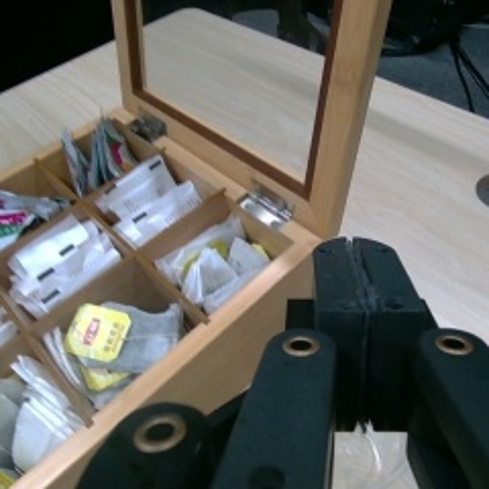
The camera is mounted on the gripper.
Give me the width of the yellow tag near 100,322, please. Best guess: 3 cm.
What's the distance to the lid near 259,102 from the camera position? That's 27 cm.
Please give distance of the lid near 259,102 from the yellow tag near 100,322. Roughly 16 cm.
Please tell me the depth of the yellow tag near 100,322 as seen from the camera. The yellow tag near 100,322 sits about 25 cm away.
